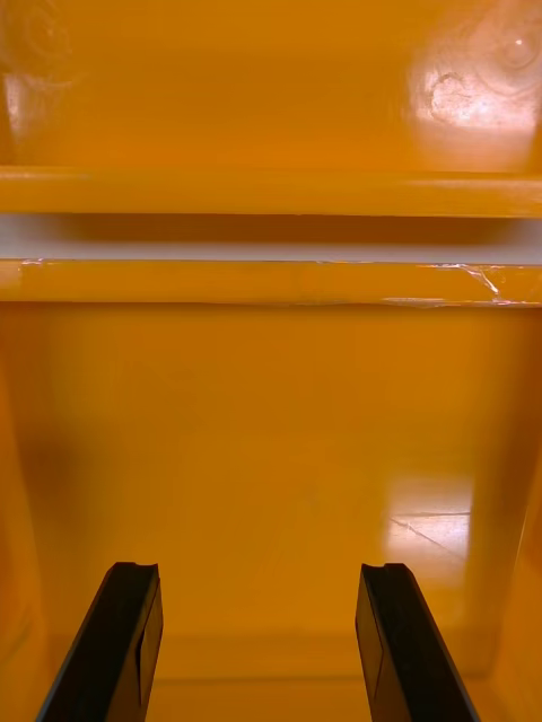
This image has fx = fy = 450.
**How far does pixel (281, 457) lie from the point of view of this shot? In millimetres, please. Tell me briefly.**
Somewhere near 257 mm.

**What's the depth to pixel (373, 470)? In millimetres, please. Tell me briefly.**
Roughly 261 mm.

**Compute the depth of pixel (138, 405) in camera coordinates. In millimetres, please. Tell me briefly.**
Roughly 246 mm from the viewpoint.

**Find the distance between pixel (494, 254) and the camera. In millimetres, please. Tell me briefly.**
Close to 225 mm.

